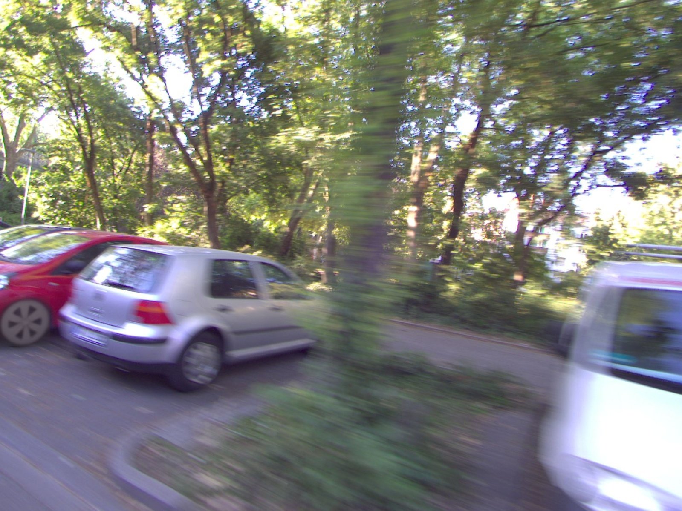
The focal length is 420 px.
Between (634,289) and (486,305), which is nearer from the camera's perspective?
(634,289)

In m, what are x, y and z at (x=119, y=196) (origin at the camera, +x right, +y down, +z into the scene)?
(-11.61, -2.97, 21.69)

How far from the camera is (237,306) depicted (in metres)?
4.61

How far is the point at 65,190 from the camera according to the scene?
21938 millimetres

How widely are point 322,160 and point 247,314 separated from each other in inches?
102

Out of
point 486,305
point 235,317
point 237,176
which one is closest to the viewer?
point 235,317

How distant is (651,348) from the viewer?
3.36 metres

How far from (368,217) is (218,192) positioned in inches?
553

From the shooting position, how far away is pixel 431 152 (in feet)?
8.72

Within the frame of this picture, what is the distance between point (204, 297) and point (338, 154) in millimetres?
2326

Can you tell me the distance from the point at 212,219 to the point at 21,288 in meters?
10.4

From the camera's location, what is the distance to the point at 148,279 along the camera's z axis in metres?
4.05

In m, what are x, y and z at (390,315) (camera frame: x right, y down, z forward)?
(0.33, 0.39, 2.82)

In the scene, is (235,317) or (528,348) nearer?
(235,317)

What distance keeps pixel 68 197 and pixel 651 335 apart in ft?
84.0

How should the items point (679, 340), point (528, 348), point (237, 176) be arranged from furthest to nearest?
point (237, 176) → point (528, 348) → point (679, 340)

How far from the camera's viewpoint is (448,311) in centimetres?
1062

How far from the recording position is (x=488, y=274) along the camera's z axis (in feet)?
39.6

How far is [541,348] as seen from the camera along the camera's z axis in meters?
8.98

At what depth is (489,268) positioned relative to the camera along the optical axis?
503 inches

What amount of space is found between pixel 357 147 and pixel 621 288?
6.44ft

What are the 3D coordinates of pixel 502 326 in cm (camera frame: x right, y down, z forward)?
(373, 159, 986)

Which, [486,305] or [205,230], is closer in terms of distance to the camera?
[486,305]
